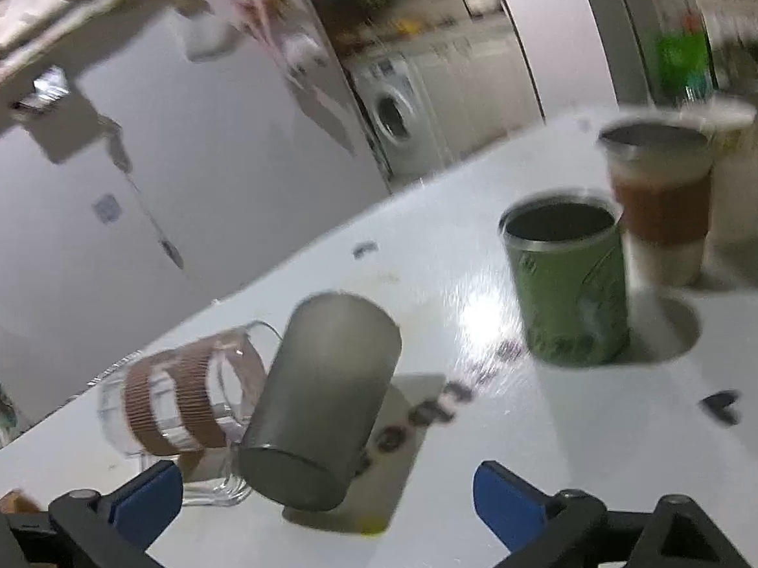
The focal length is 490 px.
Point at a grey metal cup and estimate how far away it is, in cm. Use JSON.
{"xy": [338, 353], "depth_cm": 25.8}
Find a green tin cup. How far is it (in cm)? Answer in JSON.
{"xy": [587, 312], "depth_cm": 23.2}
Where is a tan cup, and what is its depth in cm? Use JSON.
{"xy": [659, 163], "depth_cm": 21.3}
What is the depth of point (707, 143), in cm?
20.6
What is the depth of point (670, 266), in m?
0.254
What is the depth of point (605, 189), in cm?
41.0
